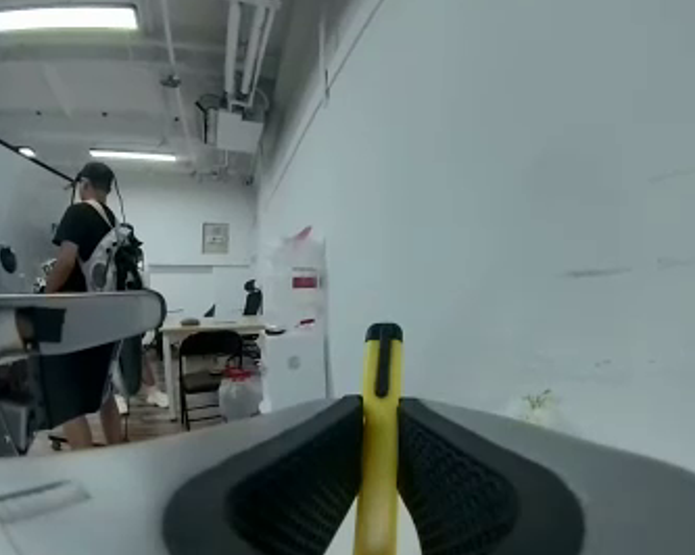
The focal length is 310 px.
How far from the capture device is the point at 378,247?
1.012 meters

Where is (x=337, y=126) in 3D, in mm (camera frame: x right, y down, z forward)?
(-59, -721, 1401)

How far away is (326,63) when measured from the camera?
5.053ft

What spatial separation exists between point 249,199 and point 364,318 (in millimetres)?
4876

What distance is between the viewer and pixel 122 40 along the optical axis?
7.556ft

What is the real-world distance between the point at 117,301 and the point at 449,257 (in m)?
0.637

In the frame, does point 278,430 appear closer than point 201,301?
Yes

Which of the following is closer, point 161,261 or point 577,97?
point 577,97

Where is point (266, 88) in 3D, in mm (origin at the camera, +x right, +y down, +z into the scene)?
(-951, -2087, 3130)

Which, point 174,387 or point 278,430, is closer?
point 278,430

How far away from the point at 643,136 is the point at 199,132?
4.709m

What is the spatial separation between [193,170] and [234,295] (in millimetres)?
2246

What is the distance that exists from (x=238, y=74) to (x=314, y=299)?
2.202 m

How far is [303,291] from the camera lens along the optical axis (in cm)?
153.5

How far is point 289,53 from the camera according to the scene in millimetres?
2475

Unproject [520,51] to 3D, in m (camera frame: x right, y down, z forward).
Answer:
(0.315, -0.418, 0.442)

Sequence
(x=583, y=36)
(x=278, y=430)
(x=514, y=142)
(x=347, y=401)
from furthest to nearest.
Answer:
(x=514, y=142) > (x=583, y=36) > (x=347, y=401) > (x=278, y=430)

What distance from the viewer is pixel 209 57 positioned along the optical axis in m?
2.692

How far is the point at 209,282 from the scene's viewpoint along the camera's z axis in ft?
16.980

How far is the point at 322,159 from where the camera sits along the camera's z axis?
1.627 meters

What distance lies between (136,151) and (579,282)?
5.159 meters

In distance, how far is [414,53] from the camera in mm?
769

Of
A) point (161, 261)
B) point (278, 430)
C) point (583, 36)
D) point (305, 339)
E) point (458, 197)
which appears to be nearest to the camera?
point (278, 430)
